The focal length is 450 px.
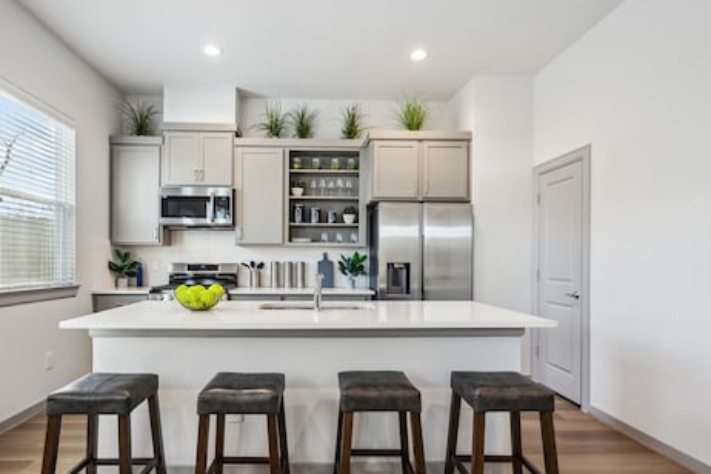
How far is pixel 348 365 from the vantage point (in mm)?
2339

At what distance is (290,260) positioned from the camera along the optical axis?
16.2 feet

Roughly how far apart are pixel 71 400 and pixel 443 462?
185cm

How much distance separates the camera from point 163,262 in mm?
4751

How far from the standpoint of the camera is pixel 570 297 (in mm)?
3839

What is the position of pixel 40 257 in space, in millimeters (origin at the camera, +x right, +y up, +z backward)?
(-2472, -164, -3317)

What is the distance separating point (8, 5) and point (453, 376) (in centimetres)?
371

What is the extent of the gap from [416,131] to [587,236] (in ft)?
6.09

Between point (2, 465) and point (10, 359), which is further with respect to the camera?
point (10, 359)

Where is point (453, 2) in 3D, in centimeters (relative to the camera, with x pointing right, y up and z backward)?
(65, 159, -324)

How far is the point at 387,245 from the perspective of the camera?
14.2 feet

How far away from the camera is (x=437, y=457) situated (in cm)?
237

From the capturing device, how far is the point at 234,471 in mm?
2269

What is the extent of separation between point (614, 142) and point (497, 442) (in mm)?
2296

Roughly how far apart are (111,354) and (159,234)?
2.54 meters

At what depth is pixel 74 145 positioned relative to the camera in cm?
379

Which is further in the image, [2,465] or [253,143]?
[253,143]

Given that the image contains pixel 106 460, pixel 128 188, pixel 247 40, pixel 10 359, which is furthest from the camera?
pixel 128 188

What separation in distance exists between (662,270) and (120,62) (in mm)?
4533

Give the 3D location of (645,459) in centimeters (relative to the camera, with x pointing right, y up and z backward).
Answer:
(173, -134, -273)

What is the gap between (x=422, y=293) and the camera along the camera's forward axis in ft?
14.1

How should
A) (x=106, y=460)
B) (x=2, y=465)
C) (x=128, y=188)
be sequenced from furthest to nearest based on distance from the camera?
(x=128, y=188)
(x=2, y=465)
(x=106, y=460)

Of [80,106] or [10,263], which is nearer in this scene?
[10,263]
